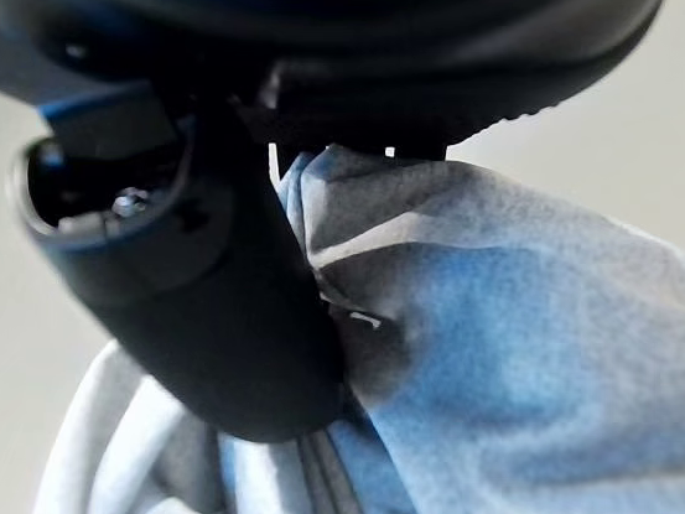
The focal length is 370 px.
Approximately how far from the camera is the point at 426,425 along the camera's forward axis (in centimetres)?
7.9

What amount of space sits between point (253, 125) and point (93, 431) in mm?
89

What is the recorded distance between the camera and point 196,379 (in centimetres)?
7.0

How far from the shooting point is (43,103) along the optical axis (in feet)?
0.175

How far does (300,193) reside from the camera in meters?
0.100

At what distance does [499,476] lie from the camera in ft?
0.240

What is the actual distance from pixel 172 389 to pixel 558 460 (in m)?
0.074

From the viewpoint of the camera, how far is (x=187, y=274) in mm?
58

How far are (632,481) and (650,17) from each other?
0.082m

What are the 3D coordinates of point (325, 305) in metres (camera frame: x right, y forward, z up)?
(-0.004, 0.084, -0.011)

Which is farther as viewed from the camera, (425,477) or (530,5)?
(425,477)

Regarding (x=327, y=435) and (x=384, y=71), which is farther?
(x=327, y=435)

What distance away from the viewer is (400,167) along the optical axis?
92 millimetres

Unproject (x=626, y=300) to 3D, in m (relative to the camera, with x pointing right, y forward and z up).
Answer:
(0.055, 0.073, -0.008)

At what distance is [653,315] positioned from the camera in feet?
0.234
